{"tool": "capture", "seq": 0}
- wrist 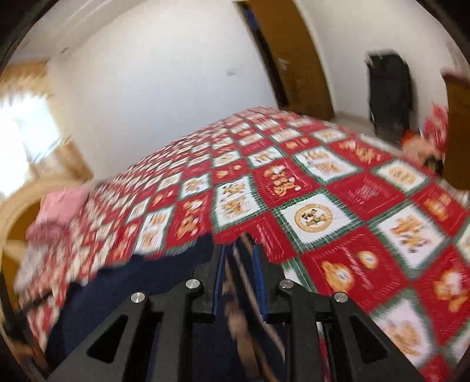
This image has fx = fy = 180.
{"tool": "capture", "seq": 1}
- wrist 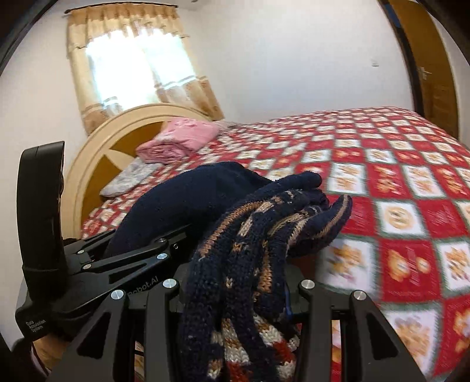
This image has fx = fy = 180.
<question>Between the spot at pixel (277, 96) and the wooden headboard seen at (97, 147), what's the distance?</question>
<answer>188.9 centimeters</answer>
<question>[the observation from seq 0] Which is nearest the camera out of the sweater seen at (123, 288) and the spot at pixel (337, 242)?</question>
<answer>The spot at pixel (337, 242) is the nearer one.</answer>
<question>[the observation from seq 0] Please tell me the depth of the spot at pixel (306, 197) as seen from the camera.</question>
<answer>Somewhere near 26.6 centimeters.</answer>
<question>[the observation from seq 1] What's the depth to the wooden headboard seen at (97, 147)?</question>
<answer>95.8 centimeters from the camera.</answer>
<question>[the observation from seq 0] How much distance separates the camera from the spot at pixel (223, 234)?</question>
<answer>27.7 centimeters or so.</answer>
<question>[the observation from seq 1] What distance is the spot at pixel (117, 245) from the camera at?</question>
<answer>Roughly 12.3 centimeters.</answer>
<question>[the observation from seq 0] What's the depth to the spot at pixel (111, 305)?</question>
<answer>Around 19.2 centimeters.</answer>
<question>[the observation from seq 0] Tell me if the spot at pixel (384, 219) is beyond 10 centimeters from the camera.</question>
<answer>yes</answer>
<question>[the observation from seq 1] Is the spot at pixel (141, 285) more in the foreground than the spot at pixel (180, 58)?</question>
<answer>yes</answer>
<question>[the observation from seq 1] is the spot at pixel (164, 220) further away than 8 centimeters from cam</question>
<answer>yes</answer>
